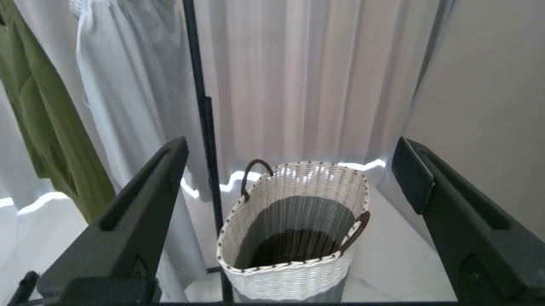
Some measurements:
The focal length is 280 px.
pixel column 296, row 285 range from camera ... 0.63 m.
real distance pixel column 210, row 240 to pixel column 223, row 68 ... 0.80 m.
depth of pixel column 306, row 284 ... 0.63 m.
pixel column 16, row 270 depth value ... 1.04 m.
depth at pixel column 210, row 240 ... 1.22 m.
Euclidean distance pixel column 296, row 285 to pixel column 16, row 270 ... 1.13 m.
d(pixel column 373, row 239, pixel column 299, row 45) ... 0.97 m.
